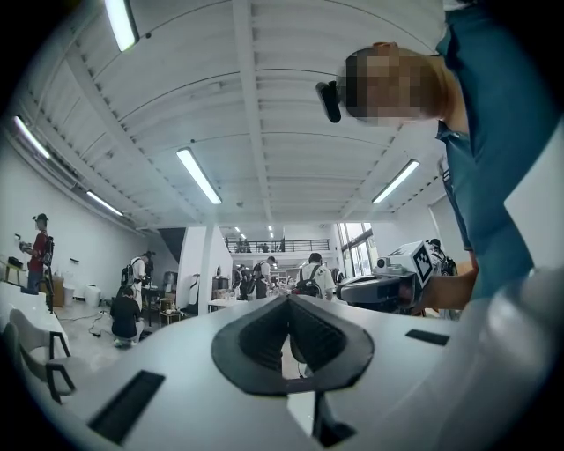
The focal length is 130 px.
**Question:** What's the range from the camera to the spot at (218, 111)?
**Answer:** The camera is 1.09 m from the spot at (218, 111).

**Question:** What's the range from the camera to the spot at (392, 173)?
**Answer:** The camera is 1.97 m from the spot at (392, 173).

**Question:** What's the range from the camera to the spot at (371, 205)?
**Answer:** The camera is 3.11 m from the spot at (371, 205).

**Question:** What's the range from the camera to the spot at (212, 203)?
**Answer:** The camera is 2.82 m from the spot at (212, 203).

**Question:** What's the range from the camera to the spot at (219, 148)?
**Answer:** The camera is 1.55 m from the spot at (219, 148).

**Question:** What's the range from the camera to the spot at (306, 144)?
**Answer:** The camera is 1.58 m from the spot at (306, 144).

**Question:** What's the length of the vector from the spot at (212, 203) to the spot at (371, 205)?
**Answer:** I'd say 3.94 m.

**Question:** Estimate how far from the lens the spot at (315, 109) is.
**Answer:** Depth: 1.15 m.

